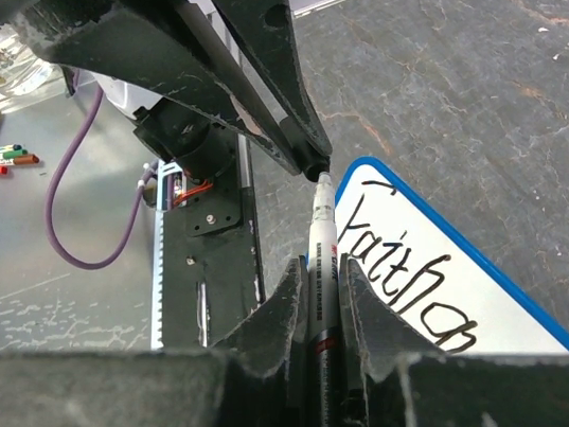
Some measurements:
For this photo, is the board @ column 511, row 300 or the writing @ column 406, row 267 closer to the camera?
Going with the board.
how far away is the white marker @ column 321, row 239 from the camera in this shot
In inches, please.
The white marker @ column 321, row 239 sits about 6.1 inches away.
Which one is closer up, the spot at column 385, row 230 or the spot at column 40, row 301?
The spot at column 385, row 230 is nearer the lens.
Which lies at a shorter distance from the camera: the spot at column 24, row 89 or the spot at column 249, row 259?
The spot at column 249, row 259, by the look of it.
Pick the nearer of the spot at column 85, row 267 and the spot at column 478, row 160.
Should be the spot at column 478, row 160.
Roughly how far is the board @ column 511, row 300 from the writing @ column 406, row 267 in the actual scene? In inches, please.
Looks like 2.9 inches.
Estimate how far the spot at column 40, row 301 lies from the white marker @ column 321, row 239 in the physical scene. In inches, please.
~21.6 inches
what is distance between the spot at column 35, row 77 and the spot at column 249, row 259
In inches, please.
~22.3 inches
